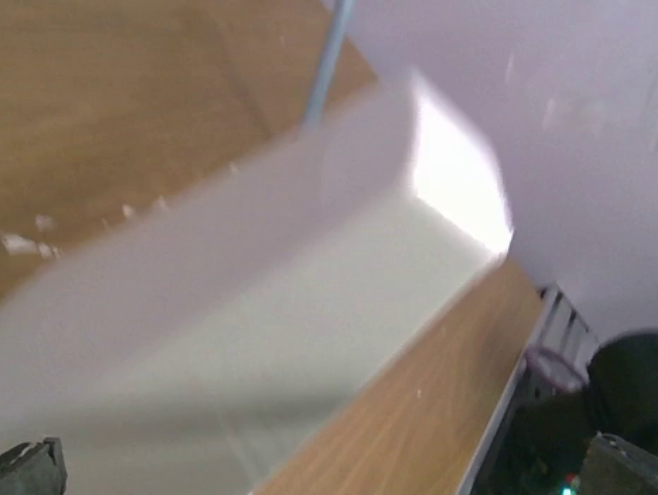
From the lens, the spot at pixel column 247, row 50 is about 20 inches away.
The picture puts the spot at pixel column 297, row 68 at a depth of 22 inches.
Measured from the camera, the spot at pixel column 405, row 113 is 4 inches away.
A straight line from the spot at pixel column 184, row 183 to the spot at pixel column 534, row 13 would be 19 inches long.
